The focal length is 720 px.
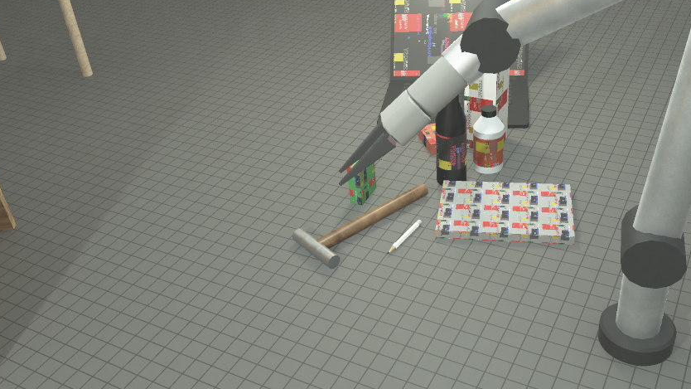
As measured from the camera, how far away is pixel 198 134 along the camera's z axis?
5.620ft

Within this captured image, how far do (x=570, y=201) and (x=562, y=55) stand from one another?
699 mm

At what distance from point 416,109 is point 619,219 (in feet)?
1.755

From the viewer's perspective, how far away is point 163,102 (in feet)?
6.171

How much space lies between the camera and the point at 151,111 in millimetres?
1842

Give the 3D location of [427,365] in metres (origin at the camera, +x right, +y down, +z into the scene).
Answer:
(0.121, 0.250, 1.048)

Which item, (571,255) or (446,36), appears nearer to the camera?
(571,255)

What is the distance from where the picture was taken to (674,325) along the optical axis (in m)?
1.022

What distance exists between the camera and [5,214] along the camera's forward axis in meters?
1.424

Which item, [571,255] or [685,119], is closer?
[685,119]

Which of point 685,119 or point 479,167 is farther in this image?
point 479,167

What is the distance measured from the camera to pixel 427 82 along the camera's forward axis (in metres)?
0.985

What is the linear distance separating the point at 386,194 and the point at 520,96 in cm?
48.6

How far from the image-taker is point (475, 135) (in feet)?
4.672

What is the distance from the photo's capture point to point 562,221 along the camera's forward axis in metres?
1.272

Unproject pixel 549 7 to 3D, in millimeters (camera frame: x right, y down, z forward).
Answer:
(249, -228, 872)

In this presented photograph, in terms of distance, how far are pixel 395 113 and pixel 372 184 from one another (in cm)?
45.4
